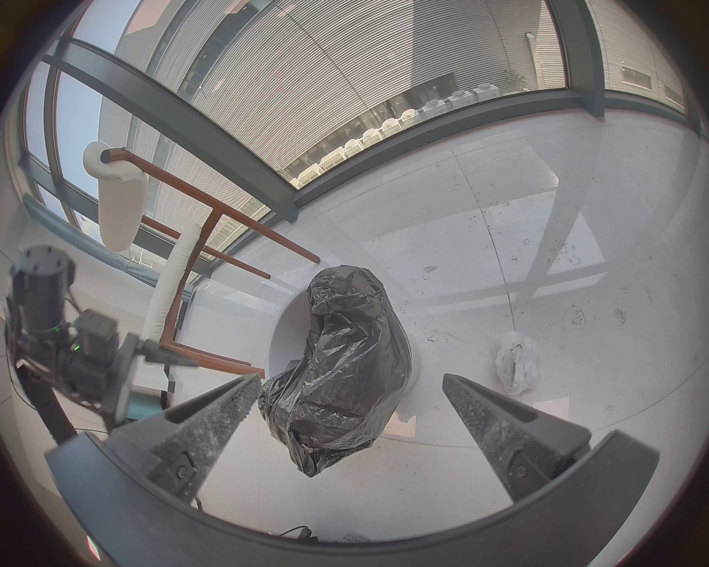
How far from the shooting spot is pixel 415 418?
34.1 centimetres

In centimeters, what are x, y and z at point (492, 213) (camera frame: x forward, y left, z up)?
(42.0, -36.7, 19.0)

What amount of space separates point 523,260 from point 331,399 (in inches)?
18.50

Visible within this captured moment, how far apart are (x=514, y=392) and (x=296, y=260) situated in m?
0.84

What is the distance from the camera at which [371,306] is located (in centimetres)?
22.0

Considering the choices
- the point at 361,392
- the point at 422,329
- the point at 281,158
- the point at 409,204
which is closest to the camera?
the point at 361,392

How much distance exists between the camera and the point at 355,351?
20.6 cm

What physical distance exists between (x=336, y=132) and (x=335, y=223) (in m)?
0.41

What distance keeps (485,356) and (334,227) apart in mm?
671

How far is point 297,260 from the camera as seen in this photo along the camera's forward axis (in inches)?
32.05

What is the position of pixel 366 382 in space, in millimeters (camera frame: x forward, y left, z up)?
(195, -14, -107)

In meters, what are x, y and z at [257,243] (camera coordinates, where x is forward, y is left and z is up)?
(1.209, 0.662, 0.285)

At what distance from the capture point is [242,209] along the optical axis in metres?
1.07

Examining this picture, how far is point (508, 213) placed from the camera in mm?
393

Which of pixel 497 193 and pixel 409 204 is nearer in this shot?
pixel 497 193

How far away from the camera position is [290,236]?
942mm

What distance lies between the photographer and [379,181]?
2.365ft

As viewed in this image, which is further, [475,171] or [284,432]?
[475,171]

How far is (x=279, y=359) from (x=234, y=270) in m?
1.29

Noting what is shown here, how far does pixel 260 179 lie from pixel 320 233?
1.288ft

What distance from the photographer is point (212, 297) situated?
4.707ft

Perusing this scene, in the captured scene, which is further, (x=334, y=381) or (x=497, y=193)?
(x=497, y=193)

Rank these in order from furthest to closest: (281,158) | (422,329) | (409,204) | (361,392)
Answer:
(281,158) > (409,204) > (422,329) > (361,392)
